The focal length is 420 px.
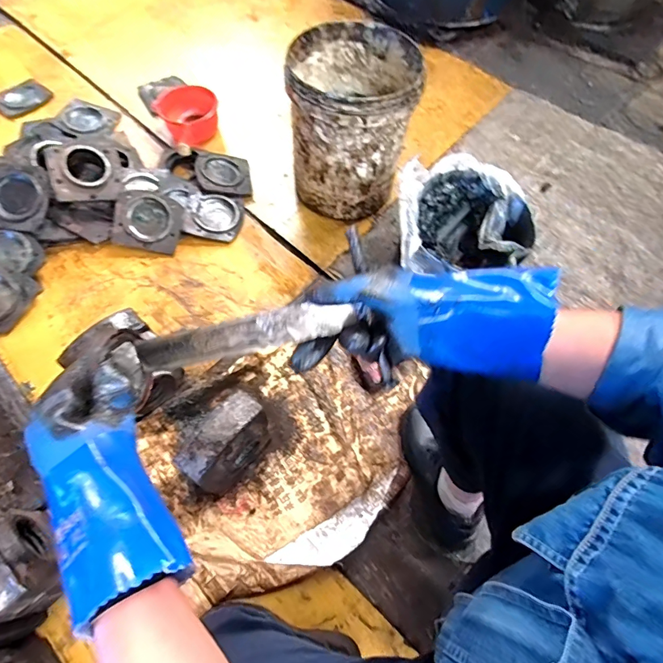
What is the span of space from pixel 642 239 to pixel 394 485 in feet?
2.78

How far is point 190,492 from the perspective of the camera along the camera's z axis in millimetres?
758

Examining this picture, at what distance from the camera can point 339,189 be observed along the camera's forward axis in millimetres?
949

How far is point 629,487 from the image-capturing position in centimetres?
26.8

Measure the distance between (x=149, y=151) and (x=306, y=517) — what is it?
1020mm

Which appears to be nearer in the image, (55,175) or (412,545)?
(412,545)

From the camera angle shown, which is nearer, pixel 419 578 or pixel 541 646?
pixel 541 646

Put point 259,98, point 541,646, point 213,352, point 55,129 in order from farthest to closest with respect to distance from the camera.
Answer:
1. point 259,98
2. point 55,129
3. point 213,352
4. point 541,646

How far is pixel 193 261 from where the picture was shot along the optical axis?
3.248 feet

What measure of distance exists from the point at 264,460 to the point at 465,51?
1290 mm

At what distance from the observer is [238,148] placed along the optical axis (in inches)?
46.82

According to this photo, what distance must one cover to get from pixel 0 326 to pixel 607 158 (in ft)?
4.89

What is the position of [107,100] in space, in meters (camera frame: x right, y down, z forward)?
(-0.656, -0.678, 1.230)

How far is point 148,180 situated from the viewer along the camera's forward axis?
1.04 m

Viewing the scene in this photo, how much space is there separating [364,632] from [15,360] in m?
0.84

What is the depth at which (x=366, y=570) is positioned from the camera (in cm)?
72.9

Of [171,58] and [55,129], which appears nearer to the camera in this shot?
[55,129]

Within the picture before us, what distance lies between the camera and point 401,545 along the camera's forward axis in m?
0.76

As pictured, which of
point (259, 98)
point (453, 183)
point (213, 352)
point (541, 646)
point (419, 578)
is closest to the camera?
point (541, 646)

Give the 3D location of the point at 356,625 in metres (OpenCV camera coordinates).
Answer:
(0.042, 0.487, 0.696)

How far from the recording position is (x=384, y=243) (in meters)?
1.02

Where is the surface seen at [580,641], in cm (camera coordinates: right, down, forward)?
(13.4, 16.6, 22.6)

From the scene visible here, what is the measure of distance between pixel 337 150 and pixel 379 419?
556 mm
